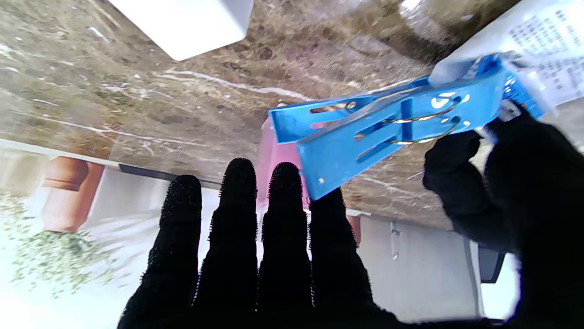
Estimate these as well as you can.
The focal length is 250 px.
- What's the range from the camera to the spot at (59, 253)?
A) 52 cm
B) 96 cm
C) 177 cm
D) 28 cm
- A
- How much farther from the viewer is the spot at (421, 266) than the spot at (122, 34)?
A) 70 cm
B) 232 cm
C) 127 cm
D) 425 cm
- A
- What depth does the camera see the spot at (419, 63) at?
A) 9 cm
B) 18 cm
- B
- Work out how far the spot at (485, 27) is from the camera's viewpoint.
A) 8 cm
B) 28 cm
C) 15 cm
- C
